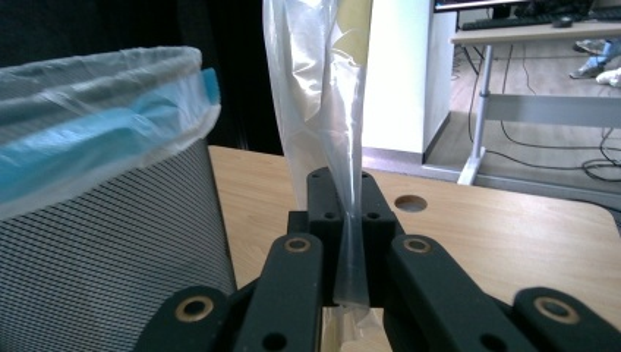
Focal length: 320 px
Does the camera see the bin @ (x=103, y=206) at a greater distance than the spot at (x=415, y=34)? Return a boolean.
False

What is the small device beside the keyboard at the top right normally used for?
It is normally used to move the pointer and click on things on a computer screen.

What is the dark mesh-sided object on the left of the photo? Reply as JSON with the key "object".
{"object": "trash bin"}

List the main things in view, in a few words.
gripper, clear plastic packaging, lined mesh bin, wooden tables, keyboard, mouse, cables

